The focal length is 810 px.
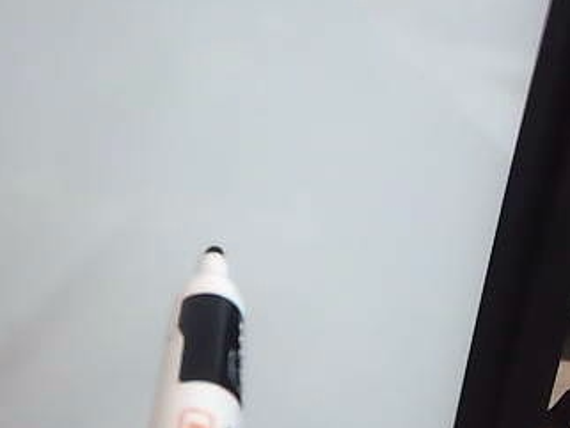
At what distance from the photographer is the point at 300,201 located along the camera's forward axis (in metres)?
0.361

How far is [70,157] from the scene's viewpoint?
355 millimetres

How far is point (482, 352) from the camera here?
380 mm

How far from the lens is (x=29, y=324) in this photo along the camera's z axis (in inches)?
15.19

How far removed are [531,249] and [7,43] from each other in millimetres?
241

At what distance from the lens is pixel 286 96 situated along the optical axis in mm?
344

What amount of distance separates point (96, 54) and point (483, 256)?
0.192 meters

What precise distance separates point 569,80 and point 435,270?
99 millimetres

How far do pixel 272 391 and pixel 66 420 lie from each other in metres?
0.107

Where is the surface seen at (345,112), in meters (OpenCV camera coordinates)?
(0.026, -0.043, 0.346)

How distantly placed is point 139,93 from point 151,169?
0.034m

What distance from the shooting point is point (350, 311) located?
1.245 feet

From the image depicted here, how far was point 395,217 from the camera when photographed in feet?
1.190

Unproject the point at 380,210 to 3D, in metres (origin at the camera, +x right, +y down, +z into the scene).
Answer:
(0.043, -0.002, 0.362)

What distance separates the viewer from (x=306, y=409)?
399mm

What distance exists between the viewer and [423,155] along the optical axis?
0.352 metres

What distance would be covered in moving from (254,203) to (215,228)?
22mm

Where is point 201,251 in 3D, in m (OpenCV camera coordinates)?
(-0.039, 0.017, 0.370)
